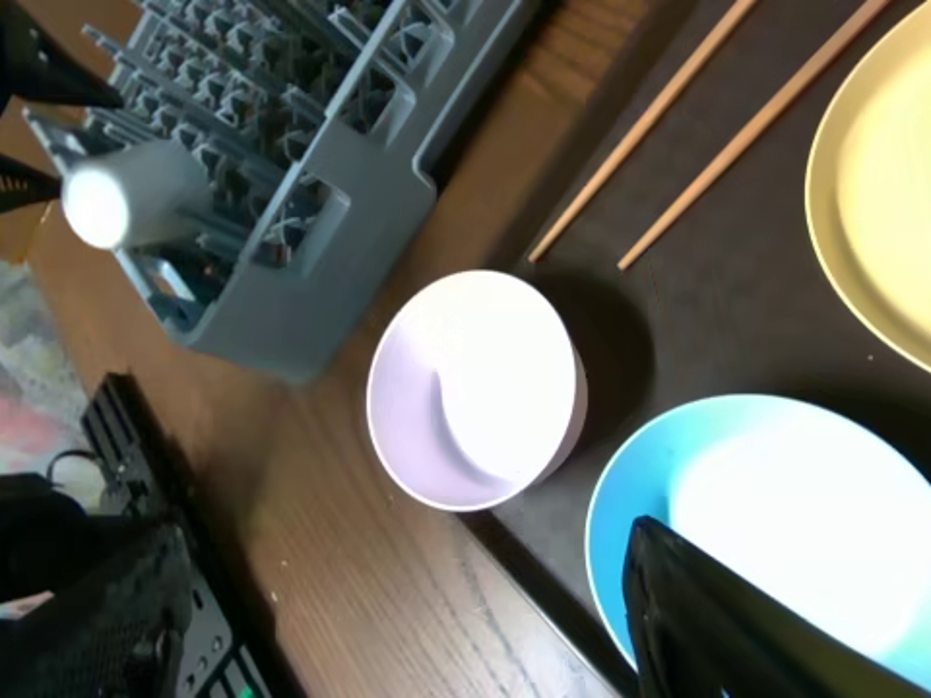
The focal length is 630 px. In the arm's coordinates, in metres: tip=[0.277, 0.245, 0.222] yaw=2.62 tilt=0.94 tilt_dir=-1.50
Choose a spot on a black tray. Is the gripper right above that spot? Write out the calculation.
Black tray: pixel (720, 320)
Where the gripper would land: (717, 557)
Offset right in the picture ≈ 0.015 m
Offset up in the picture ≈ 0.103 m
Picture right, in the arm's axes = (cos(yaw), sin(yaw)) = (cos(2.62), sin(2.62)) = (-0.867, 0.498)
Picture up, in the arm's axes = (-sin(yaw), cos(yaw)) = (-0.498, -0.867)
Move = offset right · picture right + offset up · picture up = 0.015 · (-0.867, 0.498) + 0.103 · (-0.498, -0.867) = (-0.064, -0.082) m
Target = tip + move = (0.277, 0.245) + (-0.064, -0.082) = (0.213, 0.163) m
Length of the move = √((-0.064)² + (-0.082)²) = 0.104 m
Lined up (within 0.02 m)? 0.104 ≥ 0.02, so no
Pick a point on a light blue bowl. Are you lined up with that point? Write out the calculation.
Light blue bowl: pixel (755, 472)
Where the gripper would land: (717, 557)
Offset right in the picture ≈ 0.021 m
Offset up in the picture ≈ 0.034 m
Picture right, in the arm's axes = (cos(yaw), sin(yaw)) = (cos(2.62), sin(2.62)) = (-0.867, 0.498)
Picture up, in the arm's axes = (-sin(yaw), cos(yaw)) = (-0.498, -0.867)
Move = offset right · picture right + offset up · picture up = 0.021 · (-0.867, 0.498) + 0.034 · (-0.498, -0.867) = (-0.035, -0.019) m
Target = tip + move = (0.277, 0.245) + (-0.035, -0.019) = (0.242, 0.226) m
Length of the move = √((-0.035)² + (-0.019)²) = 0.040 m
Lined up (within 0.02 m)? 0.040 ≥ 0.02, so no
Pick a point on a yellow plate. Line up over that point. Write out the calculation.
Yellow plate: pixel (914, 161)
Where the gripper would land: (717, 557)
Offset right in the picture ≈ 0.096 m
Offset up in the picture ≈ 0.153 m
Picture right, in the arm's axes = (cos(yaw), sin(yaw)) = (cos(2.62), sin(2.62)) = (-0.867, 0.498)
Picture up, in the arm's axes = (-sin(yaw), cos(yaw)) = (-0.498, -0.867)
Move = offset right · picture right + offset up · picture up = 0.096 · (-0.867, 0.498) + 0.153 · (-0.498, -0.867) = (-0.159, -0.085) m
Target = tip + move = (0.277, 0.245) + (-0.159, -0.085) = (0.118, 0.160) m
Length of the move = √((-0.159)² + (-0.085)²) = 0.180 m
Lined up before moving (within 0.02 m)? 0.180 ≥ 0.02, so no
